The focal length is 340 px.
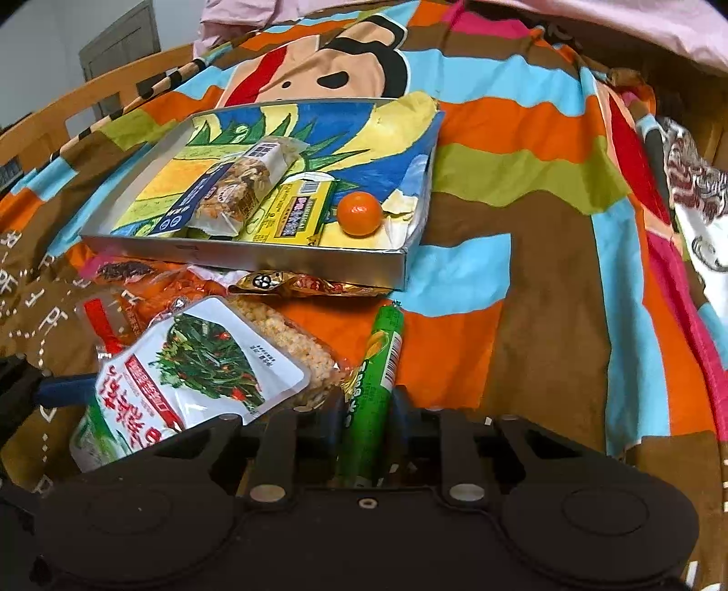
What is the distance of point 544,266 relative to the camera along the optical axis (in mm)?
194

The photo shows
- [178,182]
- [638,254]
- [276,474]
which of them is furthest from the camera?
[178,182]

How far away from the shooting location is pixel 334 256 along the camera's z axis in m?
0.202

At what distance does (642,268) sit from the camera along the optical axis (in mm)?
150

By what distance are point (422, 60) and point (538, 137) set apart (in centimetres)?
19.4

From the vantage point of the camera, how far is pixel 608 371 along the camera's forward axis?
0.148 m

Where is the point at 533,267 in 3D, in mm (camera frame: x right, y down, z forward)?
(102, -29, 192)

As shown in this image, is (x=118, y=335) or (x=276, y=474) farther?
(x=118, y=335)

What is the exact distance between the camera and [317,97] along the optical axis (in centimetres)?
37.9

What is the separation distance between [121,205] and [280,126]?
0.219 meters

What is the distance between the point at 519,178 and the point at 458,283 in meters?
0.147

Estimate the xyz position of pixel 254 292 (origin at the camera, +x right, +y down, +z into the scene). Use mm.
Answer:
(-72, -13, 206)

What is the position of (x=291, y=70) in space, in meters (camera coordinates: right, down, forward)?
(-0.108, -0.340, 0.378)

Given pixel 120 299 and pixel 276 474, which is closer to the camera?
pixel 276 474

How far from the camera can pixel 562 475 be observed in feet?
0.185

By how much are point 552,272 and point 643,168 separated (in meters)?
0.190

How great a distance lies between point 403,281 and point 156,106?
51.1 centimetres

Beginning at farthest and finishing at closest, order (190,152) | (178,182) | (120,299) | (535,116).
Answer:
(190,152)
(178,182)
(535,116)
(120,299)

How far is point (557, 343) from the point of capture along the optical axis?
0.523 feet

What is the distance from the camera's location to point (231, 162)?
1.021ft

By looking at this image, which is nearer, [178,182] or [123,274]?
[123,274]

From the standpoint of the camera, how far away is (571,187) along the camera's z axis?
9.83 inches

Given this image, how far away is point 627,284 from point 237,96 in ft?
1.700
